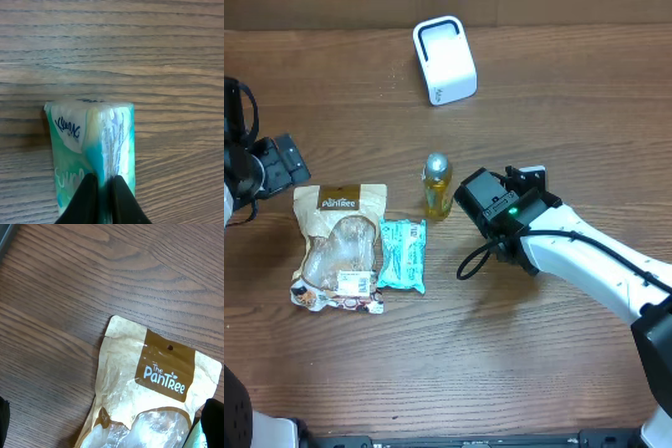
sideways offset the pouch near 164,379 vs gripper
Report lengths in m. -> 0.07 right
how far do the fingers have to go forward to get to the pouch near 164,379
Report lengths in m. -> 0.10
